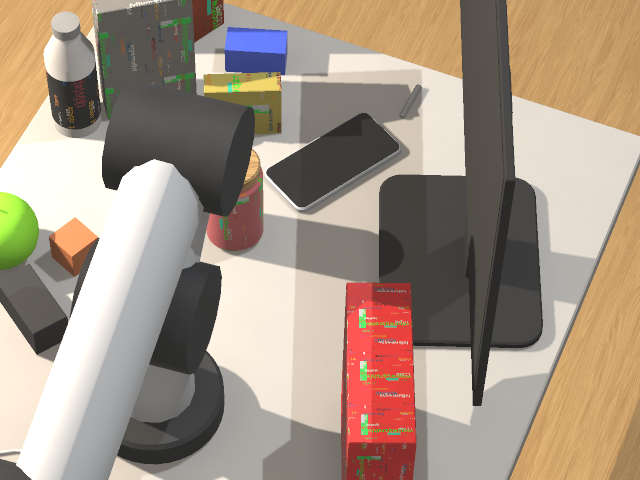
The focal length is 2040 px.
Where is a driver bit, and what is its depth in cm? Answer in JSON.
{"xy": [410, 101], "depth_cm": 228.8}
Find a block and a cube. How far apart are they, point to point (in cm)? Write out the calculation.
Block: at (33, 308), depth ~ 207.4 cm
Cube: at (72, 245), depth ~ 212.5 cm
Difference across the image ~ 7.2 cm
Depth difference = 212.5 - 207.4 = 5.1 cm
Straight-line distance = sqrt(difference across the image**2 + depth difference**2) = sqrt(7.2**2 + 5.1**2) = 8.8 cm
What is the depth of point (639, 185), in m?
3.269
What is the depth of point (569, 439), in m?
2.985
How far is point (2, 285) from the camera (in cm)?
209.0
